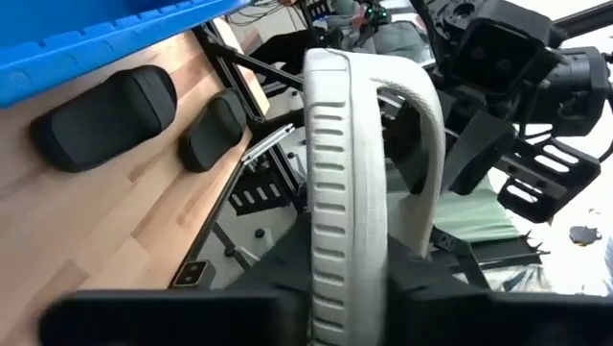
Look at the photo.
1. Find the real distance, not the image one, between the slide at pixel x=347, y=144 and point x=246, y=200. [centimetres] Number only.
88.8
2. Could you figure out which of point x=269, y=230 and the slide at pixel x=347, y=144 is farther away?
point x=269, y=230
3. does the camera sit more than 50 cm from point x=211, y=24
yes
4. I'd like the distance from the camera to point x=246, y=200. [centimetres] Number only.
94.1
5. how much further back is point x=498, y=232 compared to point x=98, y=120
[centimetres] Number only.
181.7
